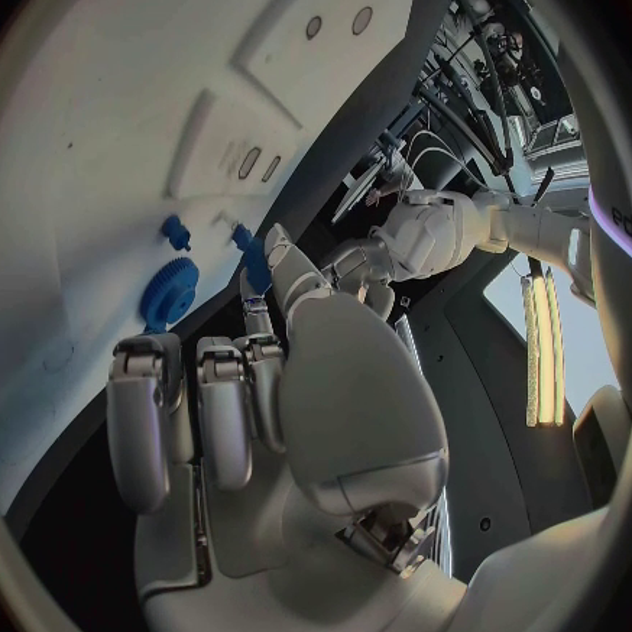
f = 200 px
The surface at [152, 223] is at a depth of 8.5 centimeters.
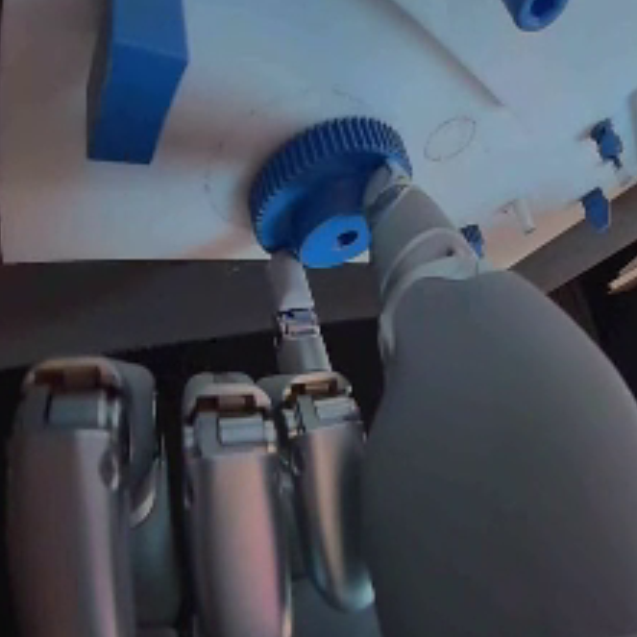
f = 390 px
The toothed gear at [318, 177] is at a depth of 12.3 centimeters.
